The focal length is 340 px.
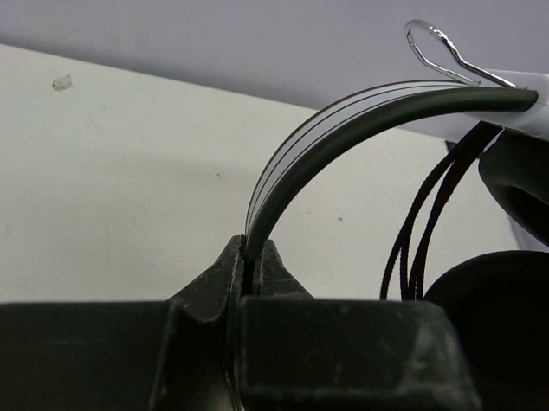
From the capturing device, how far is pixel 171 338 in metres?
0.043

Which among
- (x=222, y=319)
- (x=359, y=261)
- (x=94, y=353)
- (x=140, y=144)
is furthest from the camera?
(x=359, y=261)

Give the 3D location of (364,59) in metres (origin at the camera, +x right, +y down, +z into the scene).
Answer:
(0.143, -0.231, 0.538)

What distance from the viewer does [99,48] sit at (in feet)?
1.648

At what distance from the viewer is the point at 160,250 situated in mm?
440

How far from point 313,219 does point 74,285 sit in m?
0.338

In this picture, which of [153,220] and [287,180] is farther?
[153,220]

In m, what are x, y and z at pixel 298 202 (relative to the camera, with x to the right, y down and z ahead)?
(0.037, -0.005, 0.539)

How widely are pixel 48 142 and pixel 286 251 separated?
0.360 m

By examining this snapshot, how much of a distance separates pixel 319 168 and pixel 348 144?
1.2 centimetres

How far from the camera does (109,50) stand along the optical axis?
0.508 meters

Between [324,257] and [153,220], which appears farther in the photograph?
[324,257]

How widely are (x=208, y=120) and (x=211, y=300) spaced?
1.640 ft

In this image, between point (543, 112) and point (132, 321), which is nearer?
point (132, 321)

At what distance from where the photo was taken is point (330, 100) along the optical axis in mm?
622

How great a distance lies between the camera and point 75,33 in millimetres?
478

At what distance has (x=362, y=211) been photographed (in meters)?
0.573

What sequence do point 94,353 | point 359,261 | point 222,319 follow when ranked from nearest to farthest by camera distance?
point 94,353, point 222,319, point 359,261

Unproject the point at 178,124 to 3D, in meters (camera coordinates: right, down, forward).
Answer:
(-0.149, -0.127, 0.526)

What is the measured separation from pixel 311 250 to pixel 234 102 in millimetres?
280

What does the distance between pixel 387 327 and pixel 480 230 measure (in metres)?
0.720

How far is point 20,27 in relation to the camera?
18.41 inches

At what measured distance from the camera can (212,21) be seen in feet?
1.539
